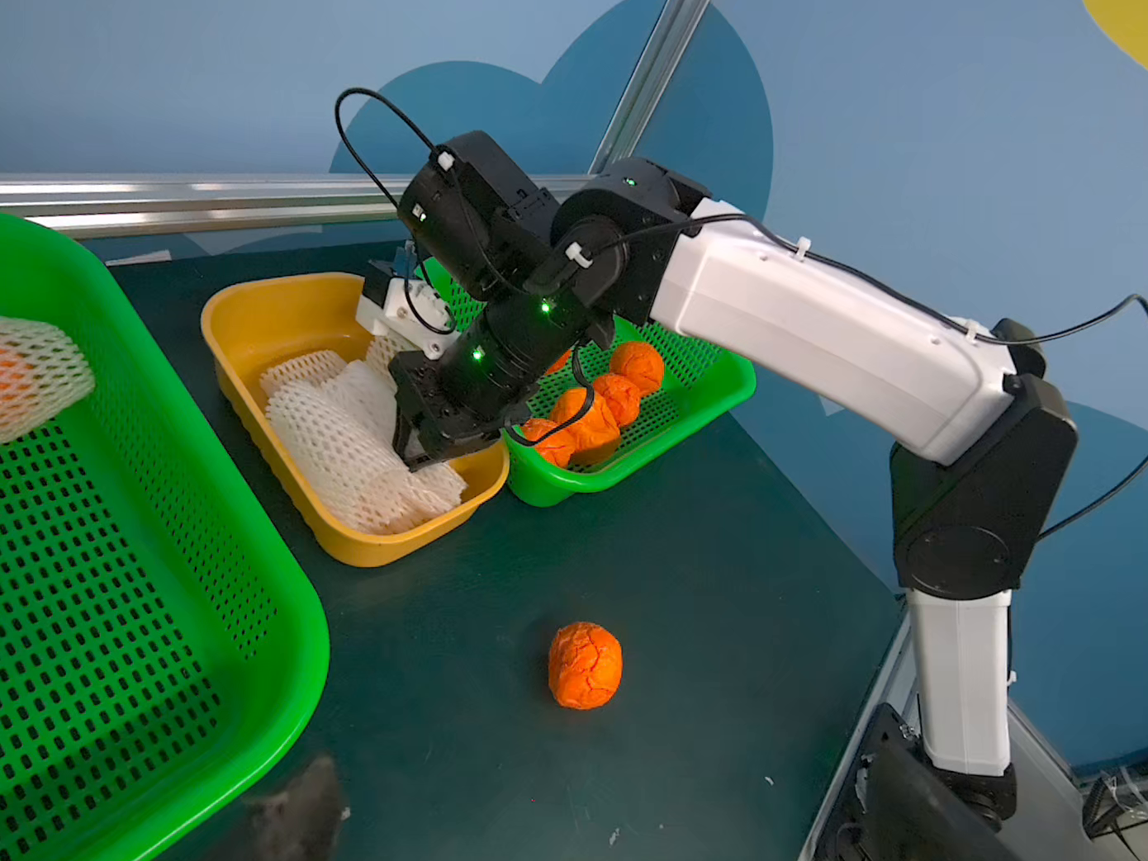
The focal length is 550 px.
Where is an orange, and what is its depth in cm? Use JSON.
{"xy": [584, 656], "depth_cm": 42.1}
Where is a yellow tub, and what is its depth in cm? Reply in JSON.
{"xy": [270, 319], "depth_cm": 46.1}
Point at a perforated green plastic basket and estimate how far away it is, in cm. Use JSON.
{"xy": [78, 632], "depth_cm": 31.8}
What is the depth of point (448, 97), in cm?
59.0
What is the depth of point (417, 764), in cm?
36.7
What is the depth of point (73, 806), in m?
0.283
